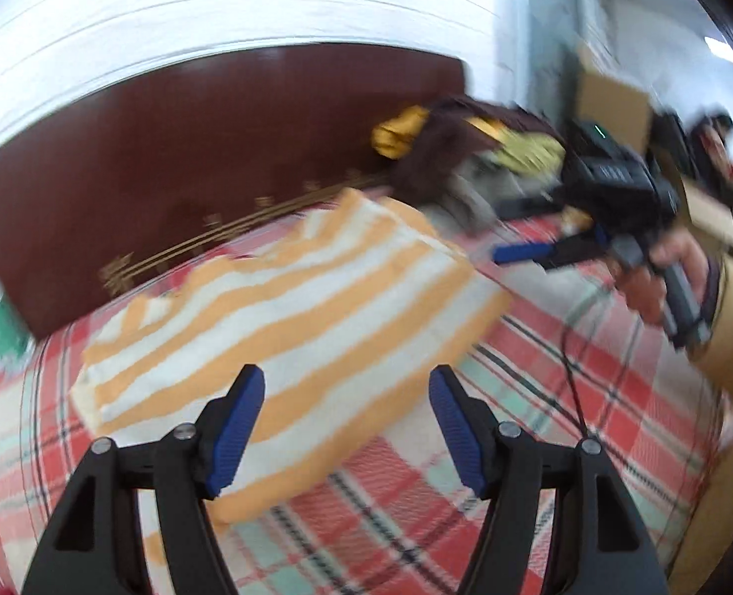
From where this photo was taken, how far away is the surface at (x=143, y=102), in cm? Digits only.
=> 21
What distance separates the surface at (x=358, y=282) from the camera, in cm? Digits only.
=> 27
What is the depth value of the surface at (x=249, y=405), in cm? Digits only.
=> 10
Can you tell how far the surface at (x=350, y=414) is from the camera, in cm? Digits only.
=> 20
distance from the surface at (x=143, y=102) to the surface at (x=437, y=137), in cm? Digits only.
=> 35
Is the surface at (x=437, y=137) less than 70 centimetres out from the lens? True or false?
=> true
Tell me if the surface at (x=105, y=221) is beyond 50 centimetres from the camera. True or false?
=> false
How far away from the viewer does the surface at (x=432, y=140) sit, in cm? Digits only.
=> 35
